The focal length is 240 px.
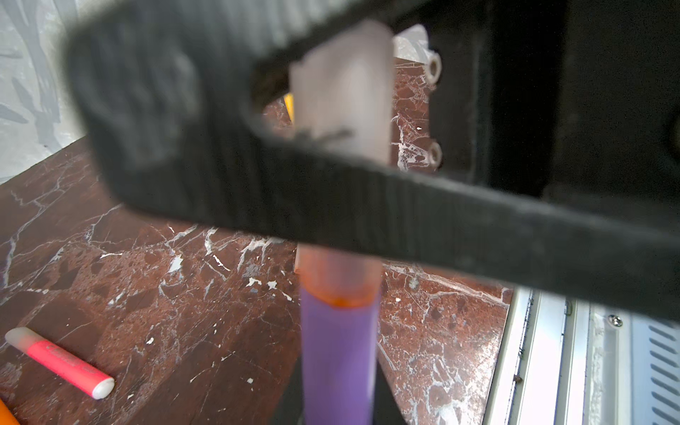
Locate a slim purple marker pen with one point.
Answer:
(339, 349)

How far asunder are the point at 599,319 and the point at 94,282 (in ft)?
1.75

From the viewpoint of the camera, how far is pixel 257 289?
26.3 centimetres

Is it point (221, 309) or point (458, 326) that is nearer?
point (458, 326)

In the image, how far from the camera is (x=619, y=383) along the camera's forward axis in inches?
7.74

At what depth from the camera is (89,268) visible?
290 mm

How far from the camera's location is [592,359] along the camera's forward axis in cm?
20.7

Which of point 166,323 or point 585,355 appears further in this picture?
point 166,323

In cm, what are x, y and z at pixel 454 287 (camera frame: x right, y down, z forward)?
(12.0, 7.4, 24.9)

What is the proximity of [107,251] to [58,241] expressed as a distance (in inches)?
3.14

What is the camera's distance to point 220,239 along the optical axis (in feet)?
0.98

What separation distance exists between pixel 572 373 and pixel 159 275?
0.42m

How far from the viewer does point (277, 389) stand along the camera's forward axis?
7.9 centimetres

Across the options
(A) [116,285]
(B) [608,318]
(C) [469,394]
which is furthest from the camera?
(A) [116,285]

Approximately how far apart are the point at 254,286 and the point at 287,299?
4.2cm

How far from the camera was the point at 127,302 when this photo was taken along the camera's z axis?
263mm

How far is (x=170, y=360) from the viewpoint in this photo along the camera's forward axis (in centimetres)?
22.9

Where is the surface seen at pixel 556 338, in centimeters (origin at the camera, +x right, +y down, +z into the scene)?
(20.0, 10.9, 21.8)
